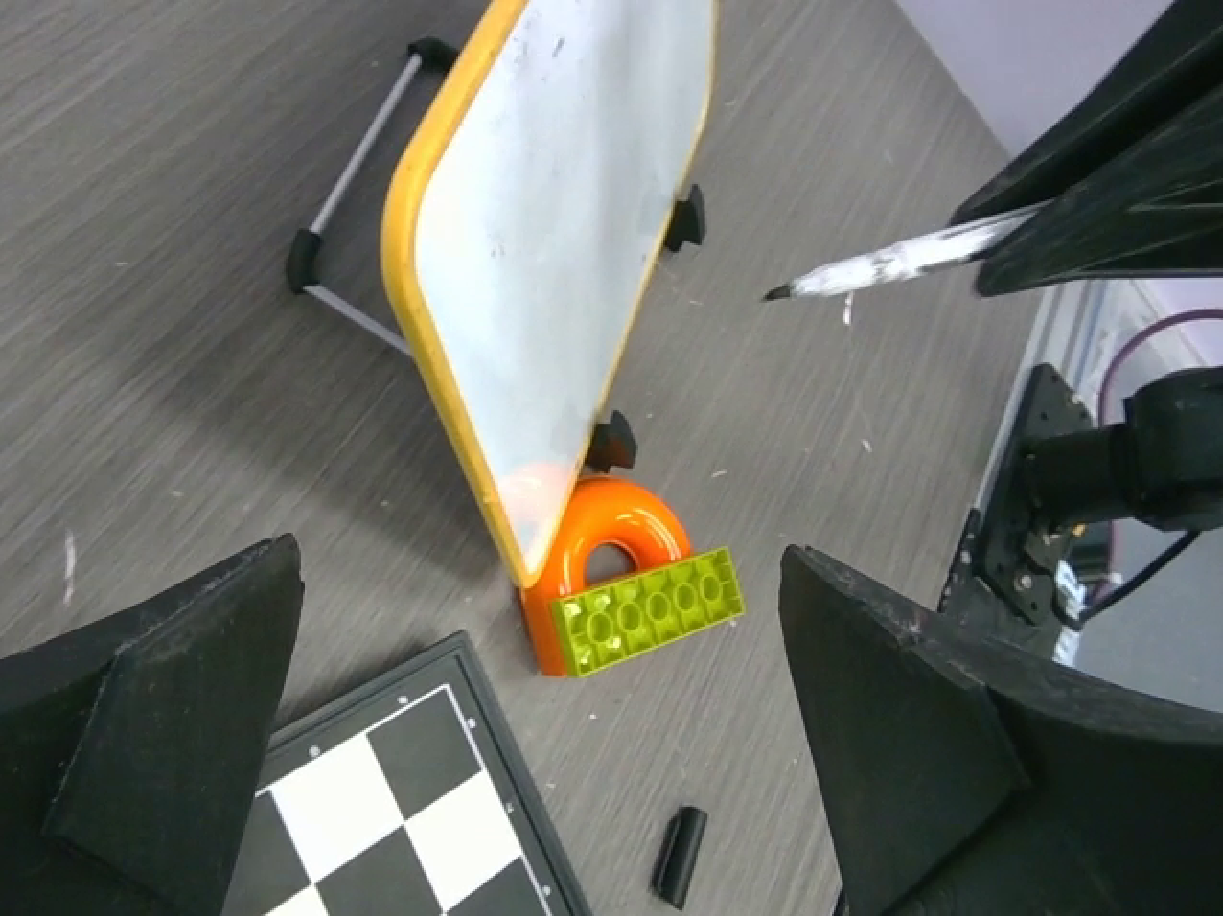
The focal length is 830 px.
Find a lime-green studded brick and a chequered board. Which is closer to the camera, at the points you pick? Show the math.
Lime-green studded brick: pixel (650, 608), depth ≈ 36.2 cm
Chequered board: pixel (397, 824), depth ≈ 29.2 cm
Compare the depths: 29.2 < 36.2
Answer: chequered board
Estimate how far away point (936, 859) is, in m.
0.088
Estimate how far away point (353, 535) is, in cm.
32.7
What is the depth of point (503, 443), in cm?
24.7
